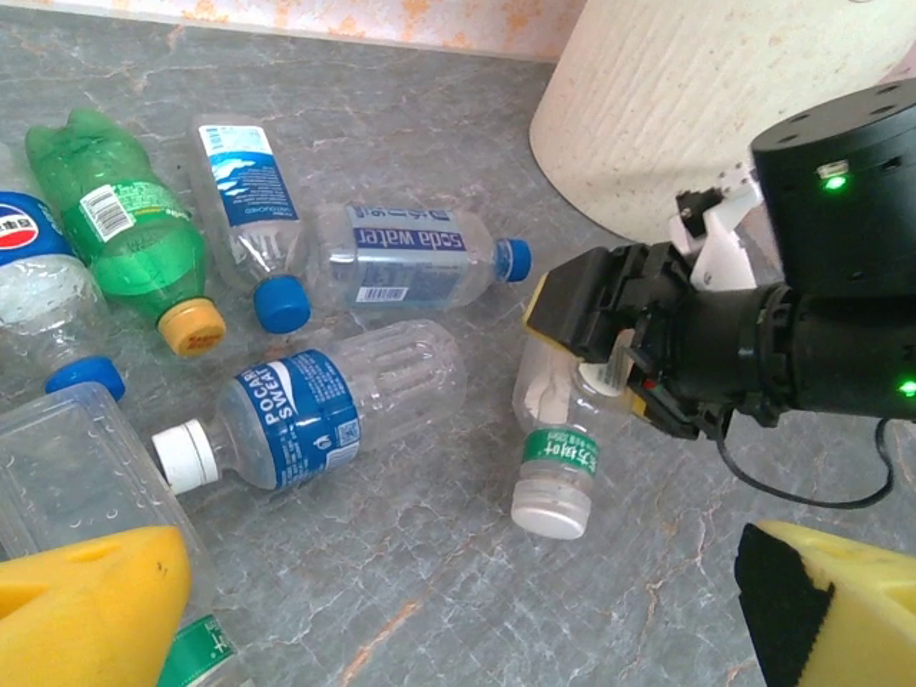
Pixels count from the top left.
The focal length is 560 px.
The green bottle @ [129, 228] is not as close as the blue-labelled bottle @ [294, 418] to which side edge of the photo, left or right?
Right
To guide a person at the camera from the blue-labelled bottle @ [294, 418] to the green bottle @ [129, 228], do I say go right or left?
Left
